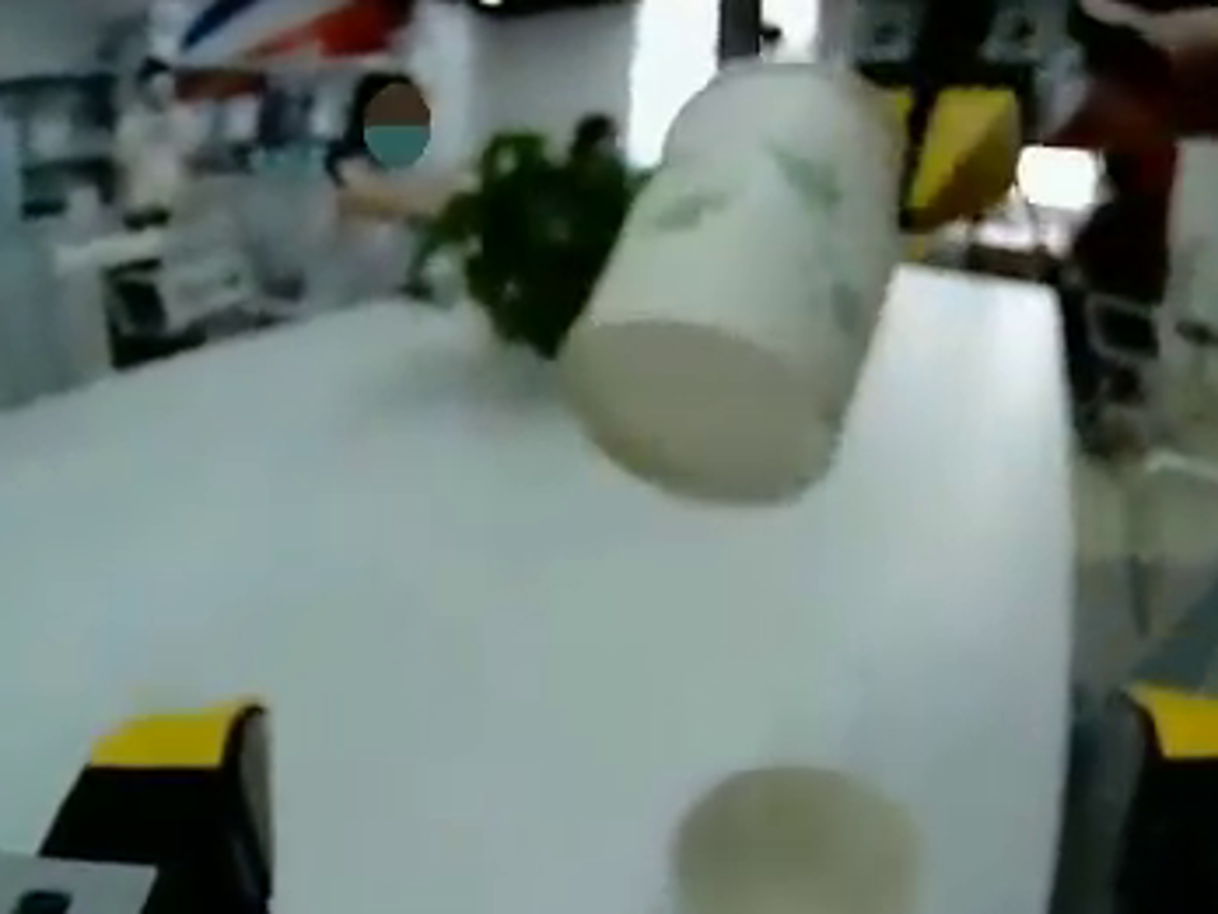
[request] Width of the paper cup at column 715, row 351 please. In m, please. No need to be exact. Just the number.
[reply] 0.05
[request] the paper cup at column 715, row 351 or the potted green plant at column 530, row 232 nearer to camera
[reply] paper cup
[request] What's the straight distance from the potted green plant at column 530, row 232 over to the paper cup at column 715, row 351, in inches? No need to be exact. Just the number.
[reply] 27
